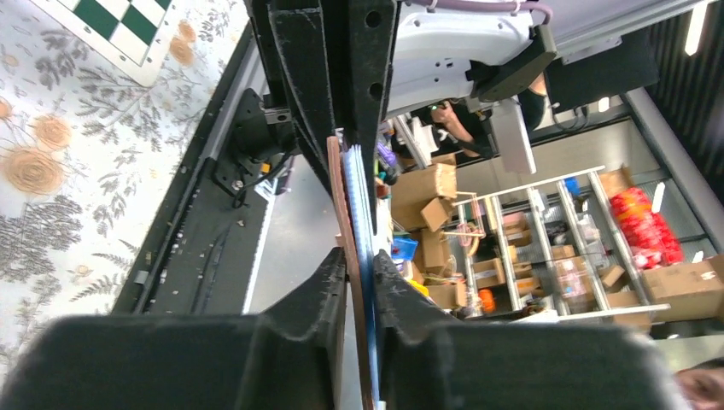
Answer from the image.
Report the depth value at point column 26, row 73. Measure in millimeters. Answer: 317 millimeters
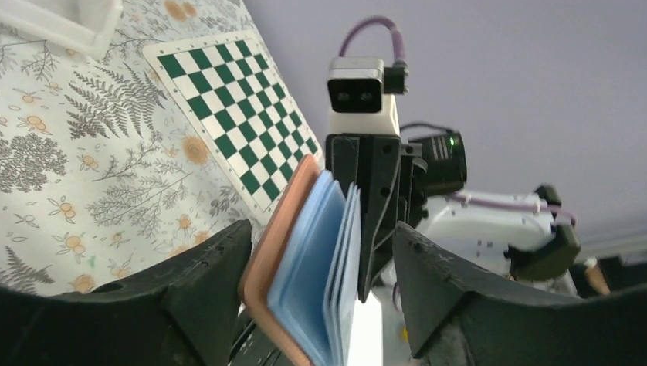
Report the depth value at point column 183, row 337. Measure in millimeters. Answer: 76 millimeters
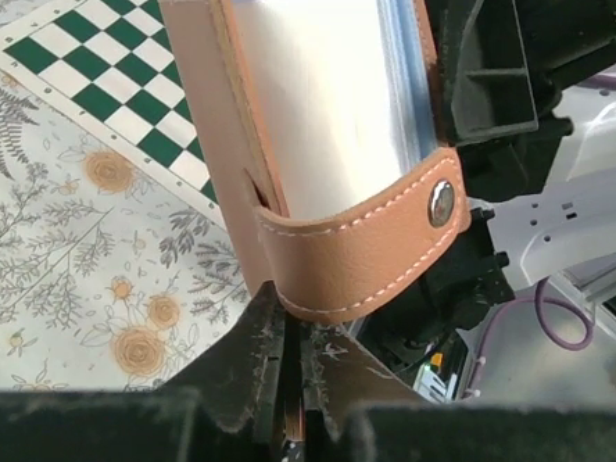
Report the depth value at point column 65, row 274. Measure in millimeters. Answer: 460 millimeters
